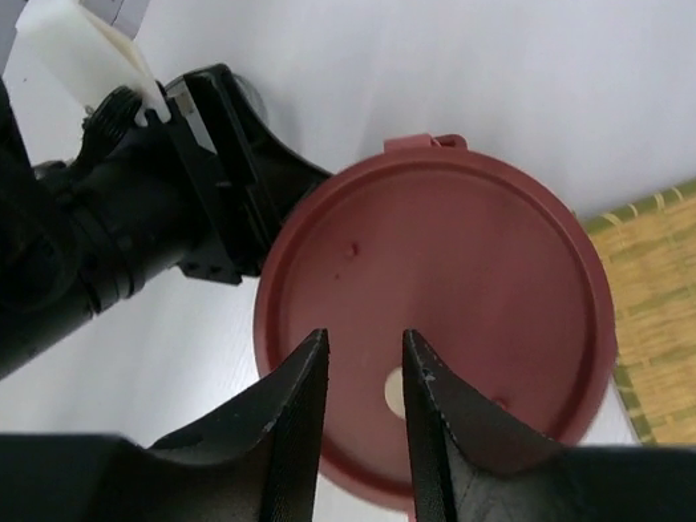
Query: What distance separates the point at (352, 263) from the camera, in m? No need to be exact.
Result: 0.23 metres
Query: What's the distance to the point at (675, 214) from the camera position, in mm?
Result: 317 millimetres
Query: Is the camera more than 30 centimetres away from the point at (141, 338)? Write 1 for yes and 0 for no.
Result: 1
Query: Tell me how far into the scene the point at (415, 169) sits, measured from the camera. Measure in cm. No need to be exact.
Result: 22 centimetres
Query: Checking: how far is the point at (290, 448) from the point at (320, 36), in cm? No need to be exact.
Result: 41 centimetres
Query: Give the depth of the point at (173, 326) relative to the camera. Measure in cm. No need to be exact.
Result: 44 centimetres
